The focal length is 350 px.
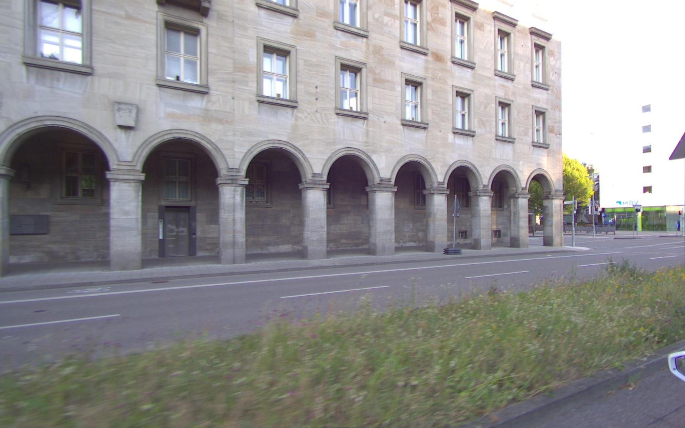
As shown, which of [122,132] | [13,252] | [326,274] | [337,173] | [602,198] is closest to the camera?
[326,274]

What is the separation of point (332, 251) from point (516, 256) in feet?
28.8

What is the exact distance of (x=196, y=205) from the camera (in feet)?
54.1

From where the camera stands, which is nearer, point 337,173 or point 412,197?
point 337,173

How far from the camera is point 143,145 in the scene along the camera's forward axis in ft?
40.8

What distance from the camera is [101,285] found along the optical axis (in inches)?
378

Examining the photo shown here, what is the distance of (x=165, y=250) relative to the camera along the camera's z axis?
53.9 ft

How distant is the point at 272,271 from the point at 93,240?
836 cm

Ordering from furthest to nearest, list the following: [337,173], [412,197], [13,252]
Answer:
[412,197] → [337,173] → [13,252]

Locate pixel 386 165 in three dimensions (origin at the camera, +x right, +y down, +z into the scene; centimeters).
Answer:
(206, -248, 1759)

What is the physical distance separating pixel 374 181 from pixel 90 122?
11453 millimetres

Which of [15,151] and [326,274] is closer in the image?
[326,274]

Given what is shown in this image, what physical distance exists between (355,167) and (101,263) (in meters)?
13.1

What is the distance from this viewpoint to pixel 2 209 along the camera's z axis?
1093 centimetres

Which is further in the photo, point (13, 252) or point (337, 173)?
point (337, 173)

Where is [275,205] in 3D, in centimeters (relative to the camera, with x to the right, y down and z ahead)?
(-361, -54, 1836)

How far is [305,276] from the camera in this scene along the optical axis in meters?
10.7

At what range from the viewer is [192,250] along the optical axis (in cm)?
1634

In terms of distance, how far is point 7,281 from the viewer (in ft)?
31.3

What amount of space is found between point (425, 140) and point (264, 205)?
911cm

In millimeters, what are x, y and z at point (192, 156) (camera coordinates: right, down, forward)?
(-7125, -2679, 16355)

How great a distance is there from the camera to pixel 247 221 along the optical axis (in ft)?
57.9

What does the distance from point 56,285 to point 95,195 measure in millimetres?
6281
